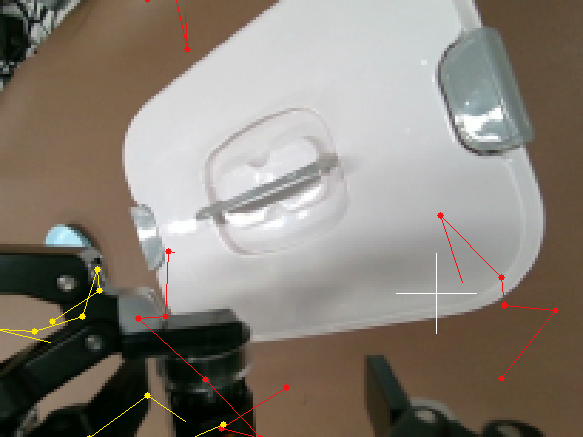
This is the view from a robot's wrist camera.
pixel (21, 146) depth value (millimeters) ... 820
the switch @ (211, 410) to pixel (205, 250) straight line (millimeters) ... 177
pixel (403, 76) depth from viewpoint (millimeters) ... 237
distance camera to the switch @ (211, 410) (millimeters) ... 189
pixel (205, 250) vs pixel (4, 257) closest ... pixel (4, 257)
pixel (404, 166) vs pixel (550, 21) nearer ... pixel (404, 166)
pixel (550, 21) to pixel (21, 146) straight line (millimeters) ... 928
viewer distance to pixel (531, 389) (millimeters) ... 365
